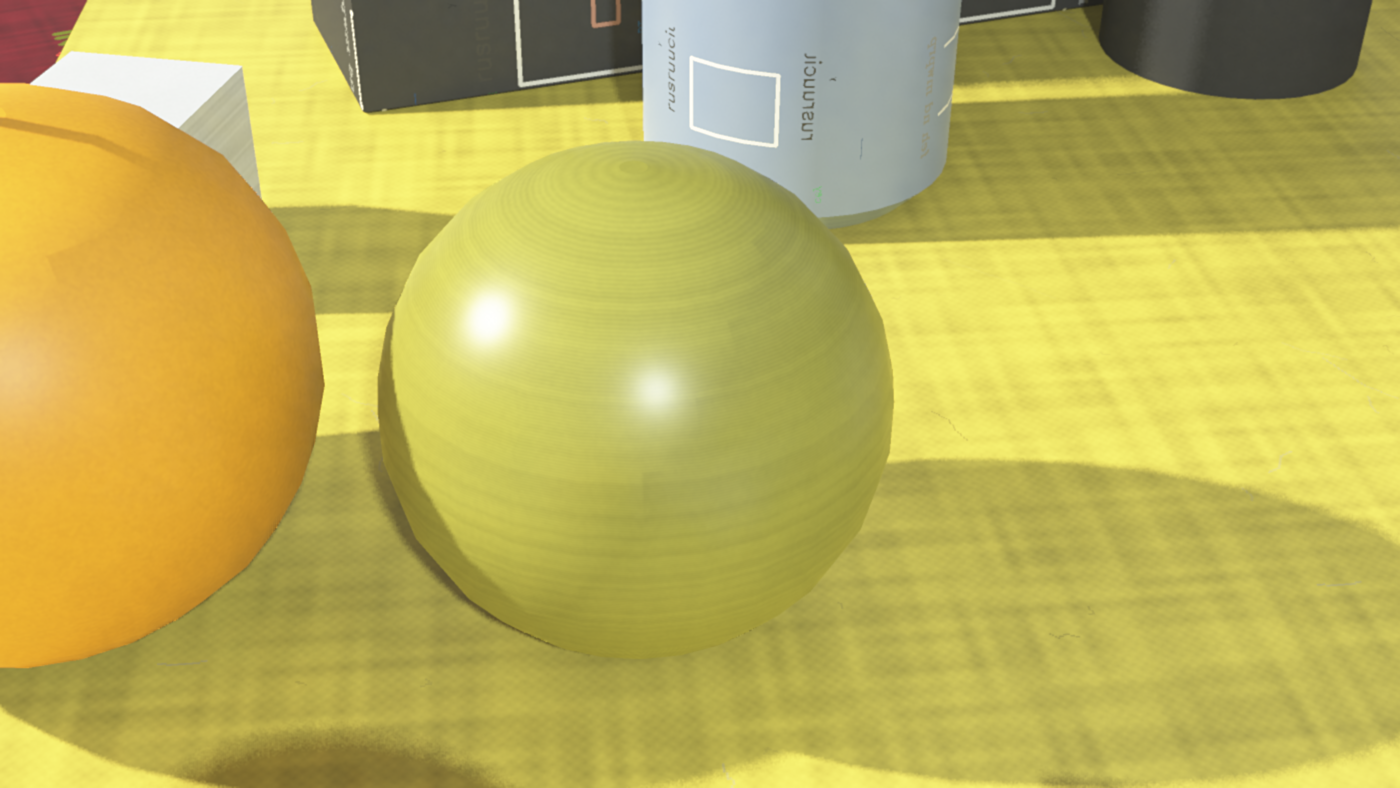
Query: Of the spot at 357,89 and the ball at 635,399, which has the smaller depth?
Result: The ball at 635,399 is nearer the lens.
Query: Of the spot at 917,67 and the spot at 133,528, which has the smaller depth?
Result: The spot at 133,528 is nearer the lens.
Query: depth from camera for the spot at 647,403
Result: It's about 19.1 centimeters away.
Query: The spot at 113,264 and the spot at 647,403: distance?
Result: 6.3 centimeters or so.
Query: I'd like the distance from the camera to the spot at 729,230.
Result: About 20.0 centimeters.
